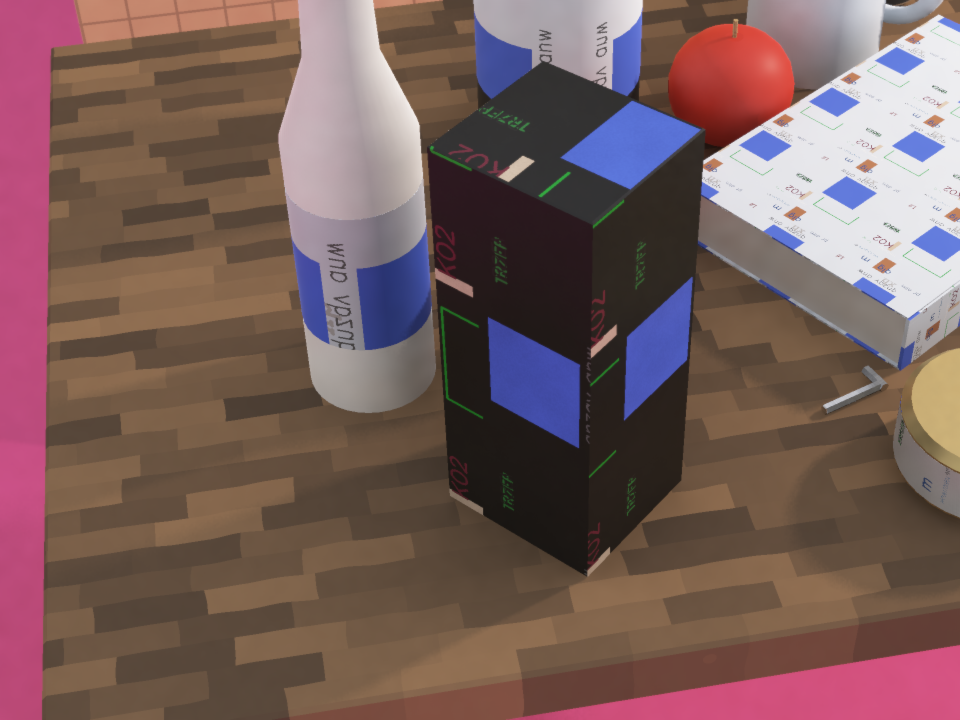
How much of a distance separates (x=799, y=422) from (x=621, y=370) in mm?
156

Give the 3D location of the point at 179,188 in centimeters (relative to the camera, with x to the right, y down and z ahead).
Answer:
(-16.2, -9.3, 93.8)

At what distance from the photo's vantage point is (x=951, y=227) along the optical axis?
84.1 cm

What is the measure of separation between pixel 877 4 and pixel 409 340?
0.360 m

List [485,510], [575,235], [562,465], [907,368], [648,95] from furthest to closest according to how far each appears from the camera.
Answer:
[648,95]
[907,368]
[485,510]
[562,465]
[575,235]

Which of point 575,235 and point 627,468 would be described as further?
point 627,468

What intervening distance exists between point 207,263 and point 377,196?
0.194 m

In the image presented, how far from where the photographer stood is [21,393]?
175.8cm

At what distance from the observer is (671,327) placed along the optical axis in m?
0.691

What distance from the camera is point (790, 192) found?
2.839ft

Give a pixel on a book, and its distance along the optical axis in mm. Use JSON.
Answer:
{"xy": [854, 198], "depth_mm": 860}

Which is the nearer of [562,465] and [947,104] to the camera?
[562,465]

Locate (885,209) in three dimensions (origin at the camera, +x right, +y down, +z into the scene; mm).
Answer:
(199, -74, 853)

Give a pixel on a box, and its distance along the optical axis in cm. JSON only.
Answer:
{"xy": [565, 308], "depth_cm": 63.8}

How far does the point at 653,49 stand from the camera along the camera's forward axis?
102.0cm

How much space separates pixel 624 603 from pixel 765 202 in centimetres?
24.0

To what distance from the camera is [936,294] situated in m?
0.806

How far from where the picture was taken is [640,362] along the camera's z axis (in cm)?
68.2

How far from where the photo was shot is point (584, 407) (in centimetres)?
66.5
